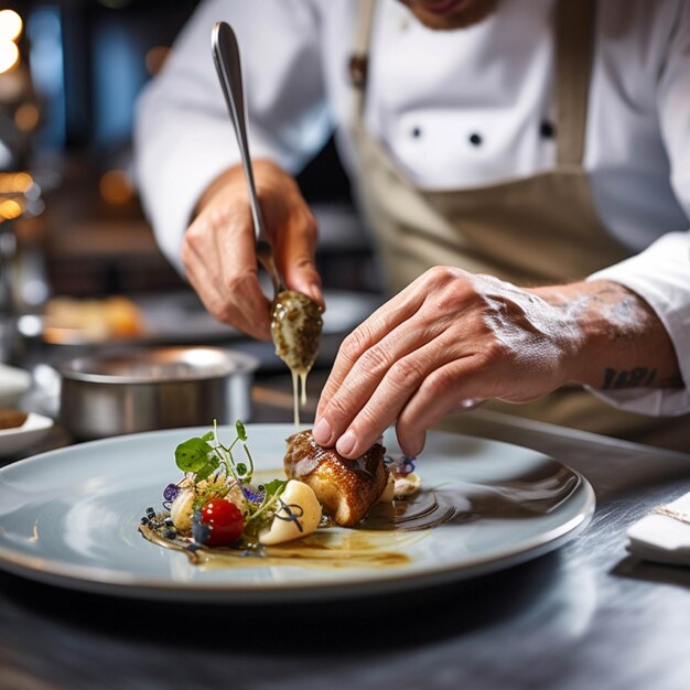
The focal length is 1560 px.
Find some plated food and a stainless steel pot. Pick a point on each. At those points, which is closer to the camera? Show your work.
Plated food: pixel (270, 500), depth: about 80.1 cm
Stainless steel pot: pixel (154, 389), depth: about 100.5 cm
Depths: 80.1 < 100.5
Closer: plated food
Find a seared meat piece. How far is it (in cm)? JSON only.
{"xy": [337, 476], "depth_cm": 82.5}
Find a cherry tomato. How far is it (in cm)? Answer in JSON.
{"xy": [219, 524], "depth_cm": 76.3}
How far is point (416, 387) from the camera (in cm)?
83.7
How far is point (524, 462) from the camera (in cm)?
89.6
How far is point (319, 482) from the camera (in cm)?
83.5
